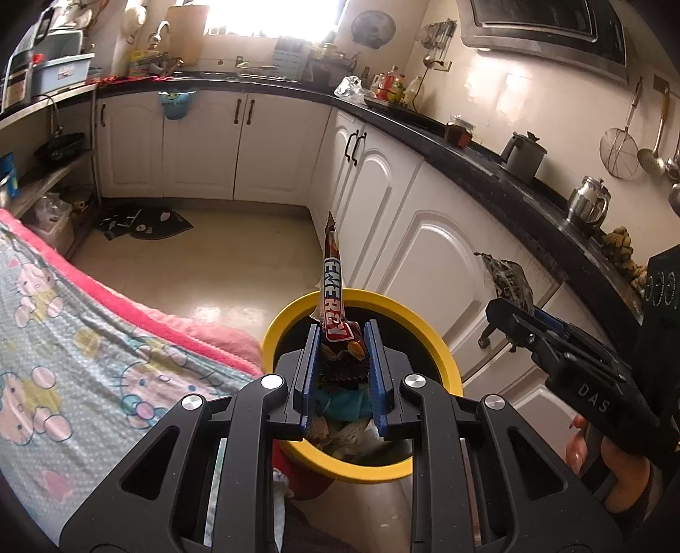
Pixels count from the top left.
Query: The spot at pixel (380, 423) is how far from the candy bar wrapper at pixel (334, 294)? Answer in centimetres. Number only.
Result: 6.4
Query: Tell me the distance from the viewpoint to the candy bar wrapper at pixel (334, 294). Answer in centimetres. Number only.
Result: 11.8
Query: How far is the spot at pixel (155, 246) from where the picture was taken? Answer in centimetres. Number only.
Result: 101.4
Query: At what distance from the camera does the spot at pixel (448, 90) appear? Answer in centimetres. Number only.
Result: 109.4
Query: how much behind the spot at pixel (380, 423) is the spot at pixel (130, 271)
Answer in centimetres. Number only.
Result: 80.0
